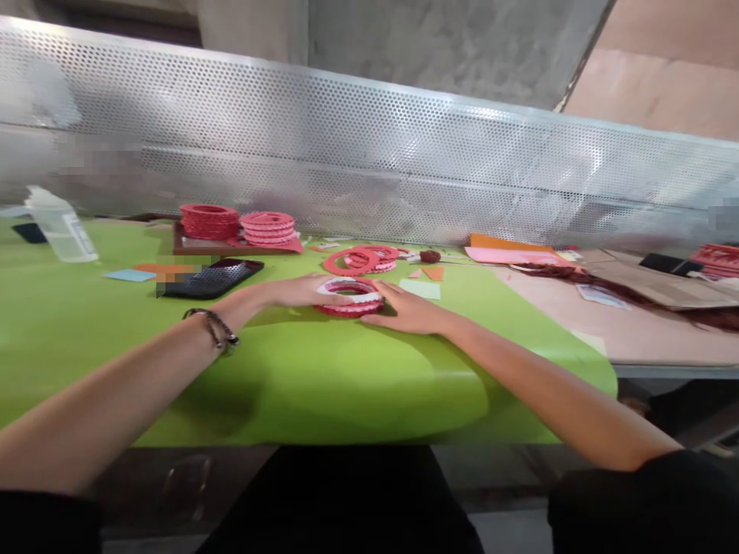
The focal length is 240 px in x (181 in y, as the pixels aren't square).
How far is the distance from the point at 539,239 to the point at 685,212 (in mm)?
551

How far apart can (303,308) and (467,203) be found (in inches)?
32.48

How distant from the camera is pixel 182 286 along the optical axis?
14.10 inches

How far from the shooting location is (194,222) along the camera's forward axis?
57.4 cm

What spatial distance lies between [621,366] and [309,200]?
1.180 metres

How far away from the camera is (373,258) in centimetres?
51.7

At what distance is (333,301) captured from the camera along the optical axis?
0.311m

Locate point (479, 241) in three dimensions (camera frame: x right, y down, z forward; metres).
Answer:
(0.376, -0.159, 0.806)

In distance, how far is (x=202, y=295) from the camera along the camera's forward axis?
35.7 centimetres

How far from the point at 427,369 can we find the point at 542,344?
186mm

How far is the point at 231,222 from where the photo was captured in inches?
23.75

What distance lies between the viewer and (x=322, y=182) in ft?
3.412

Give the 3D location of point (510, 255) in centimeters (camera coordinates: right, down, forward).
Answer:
(42.6, -8.6, 70.8)

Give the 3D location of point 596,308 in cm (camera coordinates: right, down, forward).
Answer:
(44.1, 8.0, 44.8)

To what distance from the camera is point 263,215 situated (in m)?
0.613

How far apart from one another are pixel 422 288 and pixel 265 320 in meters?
0.277

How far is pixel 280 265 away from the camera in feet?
1.705
